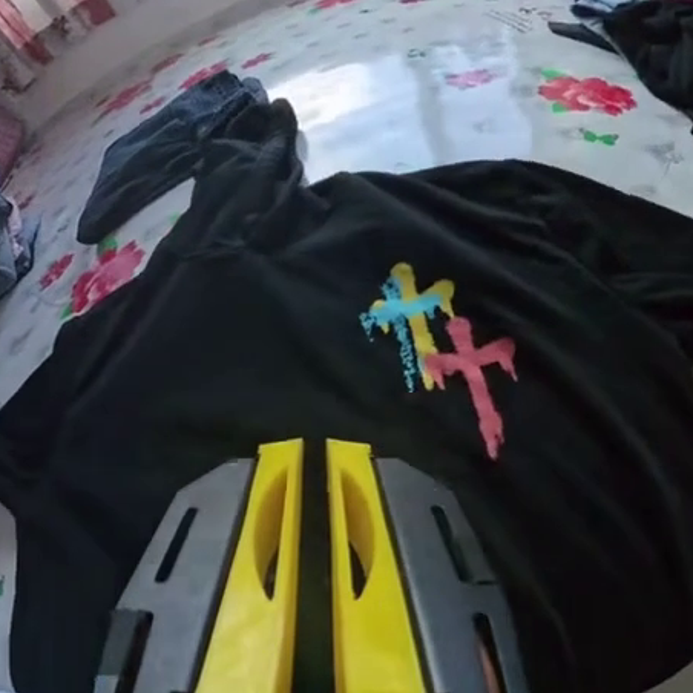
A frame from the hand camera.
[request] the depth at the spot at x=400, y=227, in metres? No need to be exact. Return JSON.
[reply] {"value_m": 0.37}
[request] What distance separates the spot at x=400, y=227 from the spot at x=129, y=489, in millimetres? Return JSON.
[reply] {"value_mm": 320}
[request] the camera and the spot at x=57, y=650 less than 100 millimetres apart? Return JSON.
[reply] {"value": false}
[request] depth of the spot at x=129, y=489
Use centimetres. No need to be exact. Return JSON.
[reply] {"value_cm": 31}
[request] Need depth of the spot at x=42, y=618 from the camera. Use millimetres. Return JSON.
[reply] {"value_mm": 260}
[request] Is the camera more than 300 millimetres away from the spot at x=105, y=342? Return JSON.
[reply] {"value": true}
